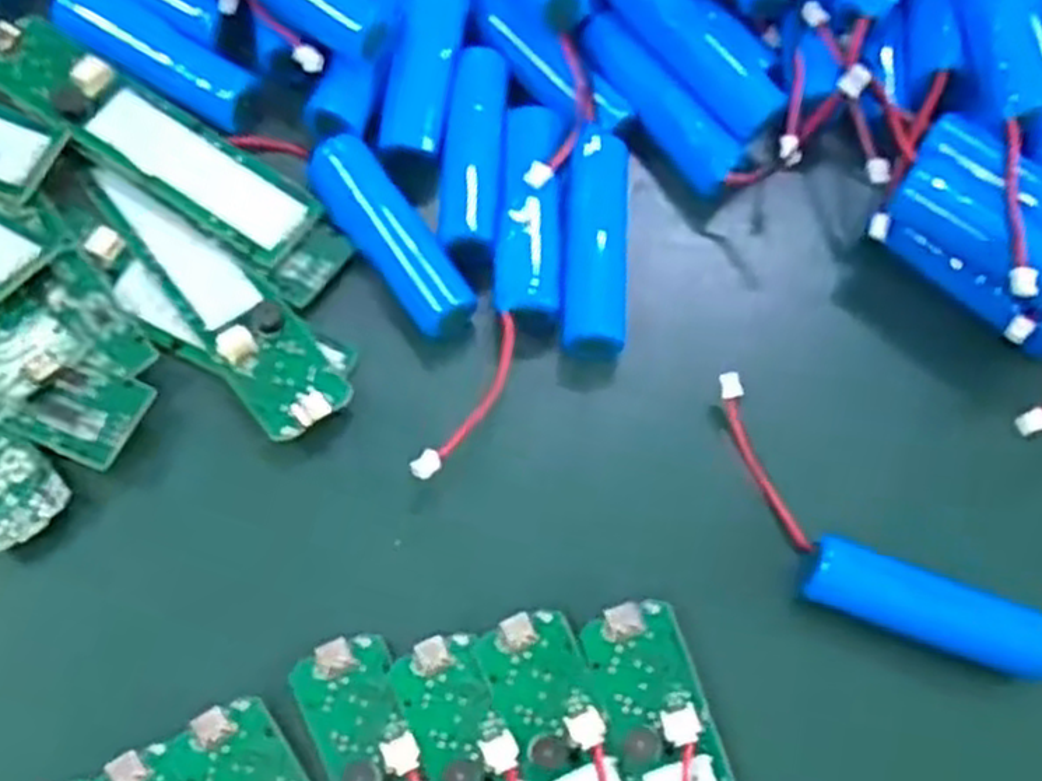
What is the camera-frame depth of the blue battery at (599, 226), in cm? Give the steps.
Edge pixels: (597, 125), (593, 354)
Real span parallel to the image plane ≈ 6.9 cm
Apparent span = √((597 − 593)² + (354 − 125)²) = 229 px
Focal length ≈ 1040 px
Depth = focal length × real span ÷ apparent span = 1040 × 6.9 ÷ 229 = 31.3 cm
